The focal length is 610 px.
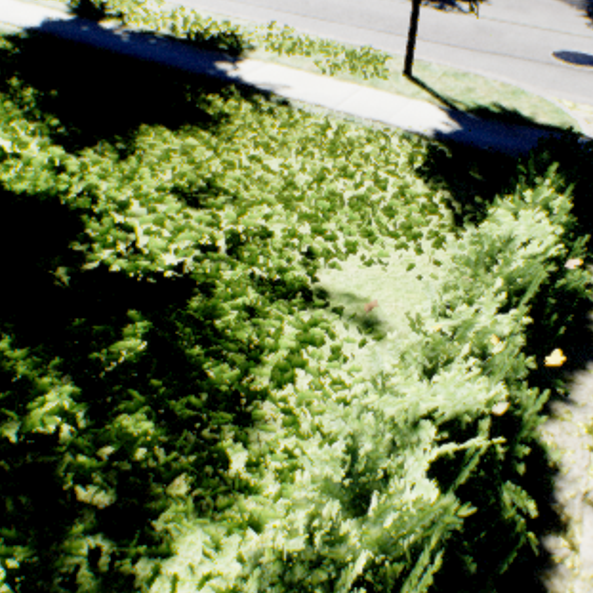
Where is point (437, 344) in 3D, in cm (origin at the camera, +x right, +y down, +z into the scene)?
(88, 29, 368)

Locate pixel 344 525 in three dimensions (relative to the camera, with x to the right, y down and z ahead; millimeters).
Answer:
(223, 1013, 2733)

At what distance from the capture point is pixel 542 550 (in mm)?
3117

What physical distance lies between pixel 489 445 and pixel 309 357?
4.59ft

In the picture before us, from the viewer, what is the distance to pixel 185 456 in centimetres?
327

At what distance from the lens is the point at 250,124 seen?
815 centimetres

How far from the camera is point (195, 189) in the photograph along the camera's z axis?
6.38 m

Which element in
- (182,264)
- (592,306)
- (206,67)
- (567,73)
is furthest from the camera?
(567,73)

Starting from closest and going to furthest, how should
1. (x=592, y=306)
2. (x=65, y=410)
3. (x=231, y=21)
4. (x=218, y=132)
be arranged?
1. (x=65, y=410)
2. (x=592, y=306)
3. (x=218, y=132)
4. (x=231, y=21)

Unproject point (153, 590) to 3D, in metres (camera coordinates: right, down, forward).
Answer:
(-0.59, 1.23, 2.70)

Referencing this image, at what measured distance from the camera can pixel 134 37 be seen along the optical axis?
11.1 meters

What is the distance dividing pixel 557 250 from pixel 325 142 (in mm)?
3715

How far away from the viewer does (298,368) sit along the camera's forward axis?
409 centimetres

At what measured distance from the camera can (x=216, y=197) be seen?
6186mm

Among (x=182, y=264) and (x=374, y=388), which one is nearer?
(x=374, y=388)

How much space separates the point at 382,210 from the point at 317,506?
3.92 metres

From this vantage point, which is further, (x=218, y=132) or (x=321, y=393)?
(x=218, y=132)

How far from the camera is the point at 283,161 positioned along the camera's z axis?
7307 millimetres

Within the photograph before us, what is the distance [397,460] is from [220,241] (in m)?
2.90

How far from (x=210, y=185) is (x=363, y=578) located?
465 cm

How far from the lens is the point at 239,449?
10.8 ft

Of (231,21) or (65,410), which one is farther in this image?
(231,21)

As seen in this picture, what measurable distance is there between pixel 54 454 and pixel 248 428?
0.99 m
